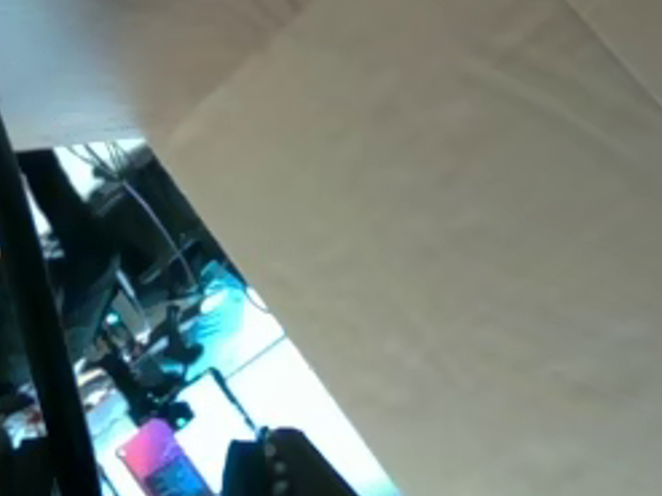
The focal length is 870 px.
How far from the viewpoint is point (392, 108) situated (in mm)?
863

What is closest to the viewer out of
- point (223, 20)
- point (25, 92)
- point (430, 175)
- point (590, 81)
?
point (25, 92)

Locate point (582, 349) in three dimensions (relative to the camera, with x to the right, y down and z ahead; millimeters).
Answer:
(216, 87, 847)

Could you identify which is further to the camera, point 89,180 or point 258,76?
point 89,180

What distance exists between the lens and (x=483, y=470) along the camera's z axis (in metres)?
0.893

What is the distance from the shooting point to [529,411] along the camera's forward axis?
871 millimetres

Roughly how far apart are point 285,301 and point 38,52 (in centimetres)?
44.1

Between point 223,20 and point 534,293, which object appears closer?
point 223,20

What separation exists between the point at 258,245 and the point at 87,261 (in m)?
1.062

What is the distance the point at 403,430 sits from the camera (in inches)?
35.90

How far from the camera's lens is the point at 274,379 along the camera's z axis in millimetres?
2833

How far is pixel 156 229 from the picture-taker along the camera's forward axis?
9.270 feet

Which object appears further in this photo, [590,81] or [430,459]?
[430,459]

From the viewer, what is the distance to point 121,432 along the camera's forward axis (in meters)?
2.333

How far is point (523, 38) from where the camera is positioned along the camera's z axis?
81.8cm

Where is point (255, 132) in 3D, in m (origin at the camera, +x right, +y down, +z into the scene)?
(-0.079, -0.120, 0.908)

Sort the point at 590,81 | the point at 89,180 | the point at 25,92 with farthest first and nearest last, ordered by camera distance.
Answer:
the point at 89,180
the point at 590,81
the point at 25,92

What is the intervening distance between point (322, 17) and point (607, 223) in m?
0.320

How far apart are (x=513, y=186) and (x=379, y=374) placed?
0.226 meters

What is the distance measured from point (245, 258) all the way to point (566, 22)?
0.385 meters

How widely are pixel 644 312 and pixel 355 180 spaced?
0.901ft

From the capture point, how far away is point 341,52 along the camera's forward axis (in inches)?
34.19

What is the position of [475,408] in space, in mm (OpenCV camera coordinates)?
(129, 149, 886)
